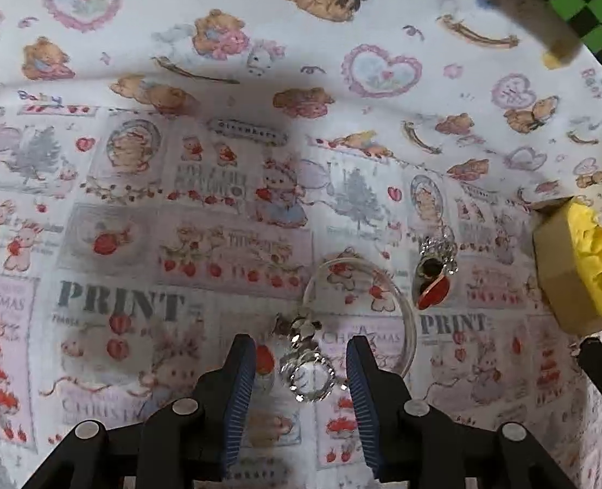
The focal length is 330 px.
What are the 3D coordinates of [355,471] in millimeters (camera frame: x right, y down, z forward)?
(25, 104, 127)

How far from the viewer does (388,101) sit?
0.153 meters

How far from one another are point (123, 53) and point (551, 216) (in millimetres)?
325

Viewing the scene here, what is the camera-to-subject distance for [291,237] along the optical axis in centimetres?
15.7

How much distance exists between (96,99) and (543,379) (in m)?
0.349

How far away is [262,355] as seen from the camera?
132 mm

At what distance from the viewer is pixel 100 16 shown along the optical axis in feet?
0.298

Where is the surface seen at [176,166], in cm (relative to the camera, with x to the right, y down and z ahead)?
(-5.9, -3.7, 14.8)

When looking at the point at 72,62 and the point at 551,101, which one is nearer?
the point at 72,62

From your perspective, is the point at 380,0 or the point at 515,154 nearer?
the point at 380,0

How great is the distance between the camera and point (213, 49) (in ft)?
0.387

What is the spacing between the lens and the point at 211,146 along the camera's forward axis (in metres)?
0.158

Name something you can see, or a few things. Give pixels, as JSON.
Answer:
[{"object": "thin clear plastic bangle", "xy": [358, 309]}, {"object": "silvery chain", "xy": [434, 287]}, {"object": "faceted clear crystal ring charm", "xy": [312, 376]}]

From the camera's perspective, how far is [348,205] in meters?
0.177

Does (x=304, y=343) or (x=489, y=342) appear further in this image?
(x=489, y=342)

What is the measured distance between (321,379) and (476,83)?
158 millimetres

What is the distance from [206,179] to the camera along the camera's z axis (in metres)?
0.150

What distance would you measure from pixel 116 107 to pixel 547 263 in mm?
323
